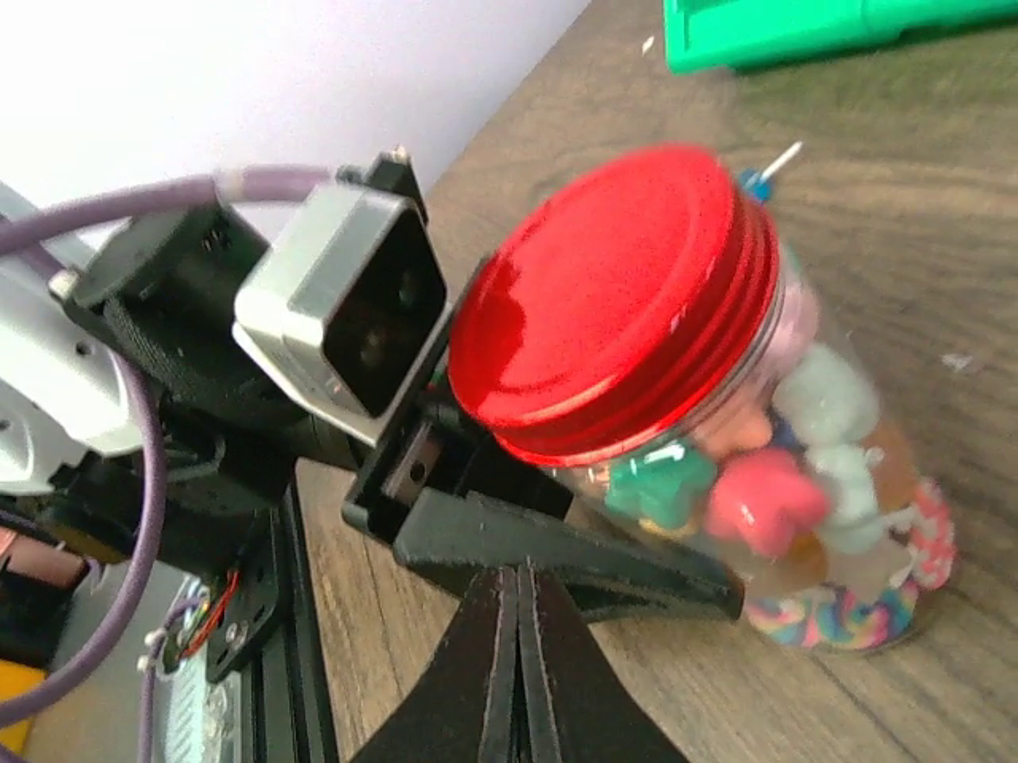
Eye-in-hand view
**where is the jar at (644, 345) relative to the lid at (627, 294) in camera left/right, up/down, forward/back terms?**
right 0.1 cm, down 0.9 cm and back 0.9 cm

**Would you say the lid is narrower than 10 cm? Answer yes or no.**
yes

